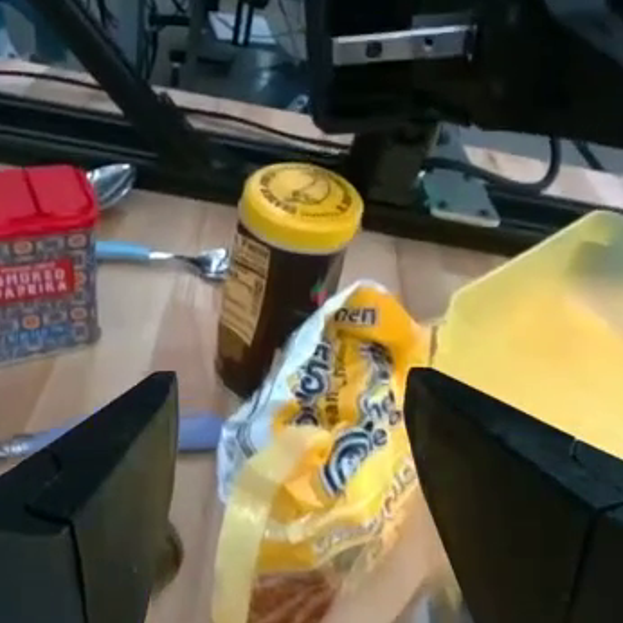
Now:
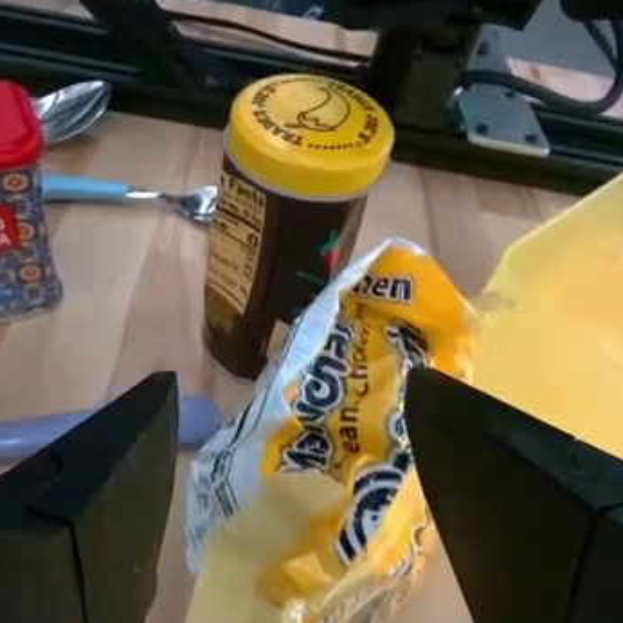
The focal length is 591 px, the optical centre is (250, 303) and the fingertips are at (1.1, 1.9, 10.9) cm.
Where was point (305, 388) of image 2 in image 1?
[300, 381]
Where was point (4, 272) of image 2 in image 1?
[58, 313]
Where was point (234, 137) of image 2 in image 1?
[246, 208]
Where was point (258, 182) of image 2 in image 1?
[264, 240]
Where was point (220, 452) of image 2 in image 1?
[242, 423]
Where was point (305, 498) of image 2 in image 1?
[302, 444]
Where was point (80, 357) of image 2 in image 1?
[115, 383]
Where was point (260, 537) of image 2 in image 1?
[272, 470]
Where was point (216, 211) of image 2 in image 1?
[231, 264]
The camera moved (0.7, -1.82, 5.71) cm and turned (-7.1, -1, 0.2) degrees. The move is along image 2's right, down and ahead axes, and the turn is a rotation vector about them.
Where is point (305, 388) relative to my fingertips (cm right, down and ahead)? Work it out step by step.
In image 1: (300, 381)
Lens distortion: small
Corrected for the turn = (300, 381) rotated by (7.1, 1, -0.2) degrees = (310, 307)
Parallax in y = 307 - 388 = -81 px
Pixels from centre = 307 - 303 = 4 px
Depth = (focal length · move down - pixels from centre · move ahead) / parallax = (591 · (-1.82) - 4 · 5.71) / (-81) = (-1075.62 - 22.84) / (-81) = -1098.46 / (-81) = 13.6 cm
Right of the camera = (x - centre x) · depth / focal length = (305 - 250) · 13.6 / 591 = 1.3 cm
Down from the camera = (y - centre y) · depth / focal length = (388 - 303) · 13.6 / 591 = 2.0 cm
From the fingertips = (right, down, depth) - fingertips = (1.3, 2.0, 13.6) - (1.1, 1.9, 10.9) = (0.2, 0.1, 2.7) cm
Is that point where the fingertips would close? no
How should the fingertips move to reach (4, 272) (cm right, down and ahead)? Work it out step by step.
In image 1: (58, 313)
Lens distortion: small
Corrected for the turn = (58, 313) rotated by (7.1, 1, -0.2) degrees = (68, 240)
Parallax in x = 68 - 4 = 64 px
Pixels from centre = 68 - 250 = -182 px
Depth = (focal length · move right - pixels from centre · move ahead) / parallax = (591 · 0.7 - (-182) · 5.71) / 64 = (413.7 - (-1039.22)) / 64 = 1452.92 / 64 = 22.7 cm
Right of the camera = (x - centre x) · depth / focal length = (4 - 250) · 22.7 / 591 = -9.4 cm
Down from the camera = (y - centre y) · depth / focal length = (272 - 303) · 22.7 / 591 = -1.2 cm
From the fingertips = (right, down, depth) - fingertips = (-9.4, -1.2, 22.7) - (1.1, 1.9, 10.9) = (-10.5, -3.1, 11.8) cm
Is that point where the fingertips would close? no
